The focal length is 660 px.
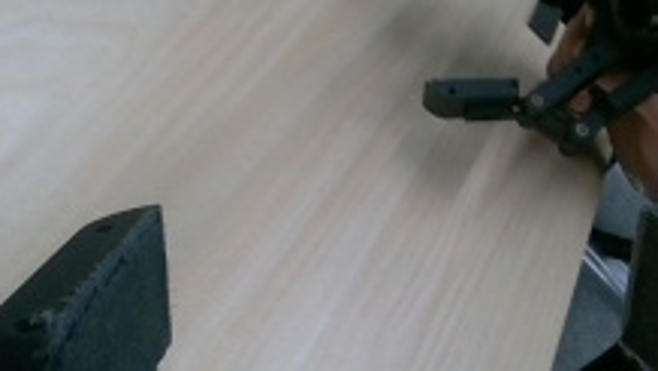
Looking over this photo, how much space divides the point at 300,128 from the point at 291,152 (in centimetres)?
1.4

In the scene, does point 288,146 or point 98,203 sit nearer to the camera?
point 98,203

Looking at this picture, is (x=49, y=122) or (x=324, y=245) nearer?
(x=49, y=122)

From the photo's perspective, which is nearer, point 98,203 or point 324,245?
point 98,203

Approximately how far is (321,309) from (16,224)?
109 millimetres

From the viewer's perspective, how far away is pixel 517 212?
340mm

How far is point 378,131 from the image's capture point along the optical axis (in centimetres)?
30.7

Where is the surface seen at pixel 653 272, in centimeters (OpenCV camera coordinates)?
(4.5, 1.2, 8.9)

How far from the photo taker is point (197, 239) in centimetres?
22.9

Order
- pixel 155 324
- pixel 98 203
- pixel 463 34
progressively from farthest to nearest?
pixel 463 34 > pixel 98 203 > pixel 155 324

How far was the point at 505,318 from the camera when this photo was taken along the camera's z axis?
0.984 feet

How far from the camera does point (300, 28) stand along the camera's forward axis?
30.9 cm

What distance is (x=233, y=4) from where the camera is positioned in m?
0.291

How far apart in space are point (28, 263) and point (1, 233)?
0.47 inches

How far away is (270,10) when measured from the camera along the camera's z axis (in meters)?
0.302

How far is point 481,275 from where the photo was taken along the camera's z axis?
0.995 feet

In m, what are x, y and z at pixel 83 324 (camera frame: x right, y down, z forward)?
(-0.027, 0.015, 0.070)

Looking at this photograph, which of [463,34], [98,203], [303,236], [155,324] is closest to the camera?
[155,324]

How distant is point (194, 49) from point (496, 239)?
168mm

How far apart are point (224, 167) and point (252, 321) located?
0.060 m

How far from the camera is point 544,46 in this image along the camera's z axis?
436mm

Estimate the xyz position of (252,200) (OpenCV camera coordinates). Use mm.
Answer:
(-29, 6, 249)

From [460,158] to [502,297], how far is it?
73mm
